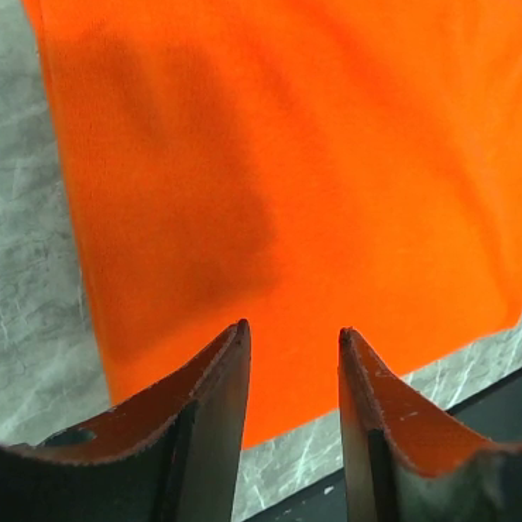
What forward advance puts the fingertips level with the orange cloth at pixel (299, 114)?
85mm
